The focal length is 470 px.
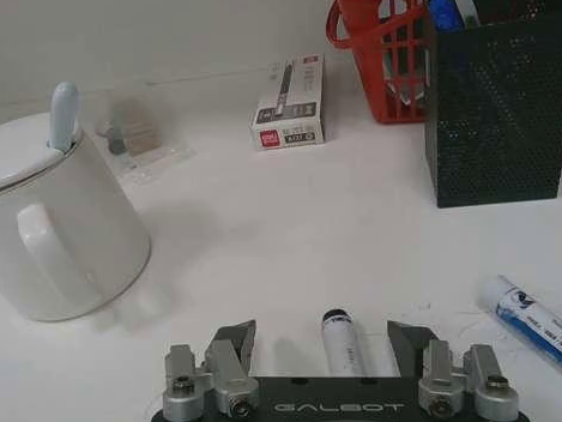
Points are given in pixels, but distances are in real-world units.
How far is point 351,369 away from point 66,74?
539 millimetres

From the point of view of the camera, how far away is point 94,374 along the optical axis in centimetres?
24.6

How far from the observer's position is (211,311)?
0.867ft

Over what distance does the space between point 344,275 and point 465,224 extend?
80mm

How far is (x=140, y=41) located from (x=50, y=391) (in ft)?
1.371

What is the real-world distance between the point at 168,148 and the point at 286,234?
7.18 inches

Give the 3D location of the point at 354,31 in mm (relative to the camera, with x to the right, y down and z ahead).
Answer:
(52, -128, 338)

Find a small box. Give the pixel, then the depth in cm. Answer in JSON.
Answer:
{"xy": [290, 118], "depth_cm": 38.2}

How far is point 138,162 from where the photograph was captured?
16.51 inches

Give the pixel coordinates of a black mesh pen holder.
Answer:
(503, 95)

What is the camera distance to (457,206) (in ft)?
0.950

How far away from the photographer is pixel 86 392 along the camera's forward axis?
237 millimetres

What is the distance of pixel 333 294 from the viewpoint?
25.5cm

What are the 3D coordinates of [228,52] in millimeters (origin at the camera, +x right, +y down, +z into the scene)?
(-59, -178, 534)

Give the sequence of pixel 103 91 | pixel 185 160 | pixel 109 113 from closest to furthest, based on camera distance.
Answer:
pixel 185 160
pixel 109 113
pixel 103 91

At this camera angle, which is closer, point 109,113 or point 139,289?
point 139,289

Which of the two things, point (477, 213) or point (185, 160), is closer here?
point (477, 213)

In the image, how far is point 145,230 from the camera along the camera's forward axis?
0.319 metres

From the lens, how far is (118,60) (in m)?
0.564
